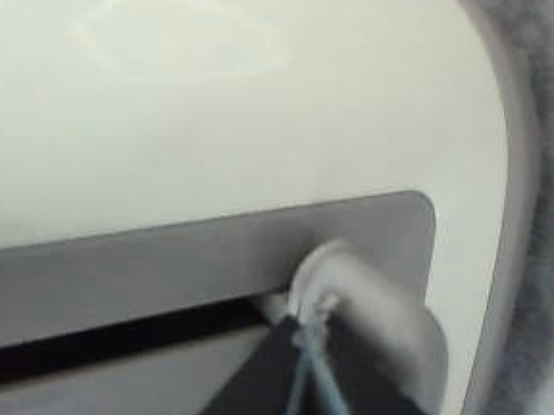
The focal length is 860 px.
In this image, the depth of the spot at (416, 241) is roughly 16.1 centimeters.
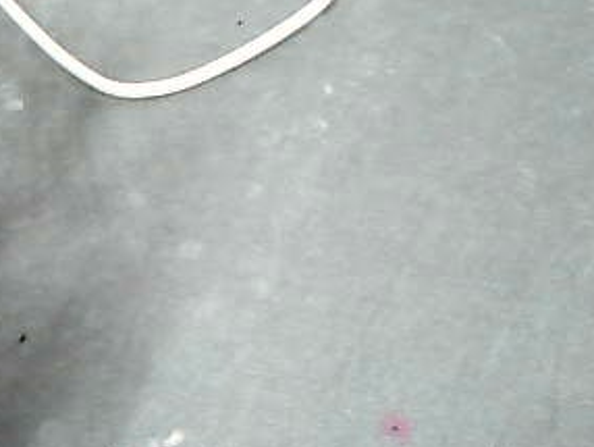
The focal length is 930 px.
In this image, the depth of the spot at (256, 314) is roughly 39.3 centimeters.
